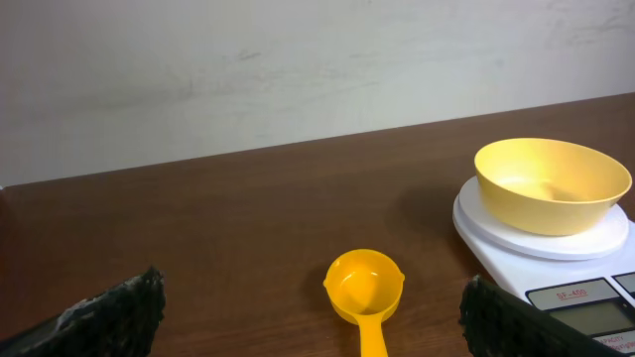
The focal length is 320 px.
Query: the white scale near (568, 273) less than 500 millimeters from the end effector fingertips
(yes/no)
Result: Yes.
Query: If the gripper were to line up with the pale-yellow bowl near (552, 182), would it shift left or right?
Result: right
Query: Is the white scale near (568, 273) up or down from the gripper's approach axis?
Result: down
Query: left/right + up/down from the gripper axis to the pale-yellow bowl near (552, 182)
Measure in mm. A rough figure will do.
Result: 247 to the right, 80 down
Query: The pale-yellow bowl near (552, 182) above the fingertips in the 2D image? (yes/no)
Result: Yes.
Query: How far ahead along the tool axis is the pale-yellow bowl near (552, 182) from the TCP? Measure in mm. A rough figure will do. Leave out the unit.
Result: 230
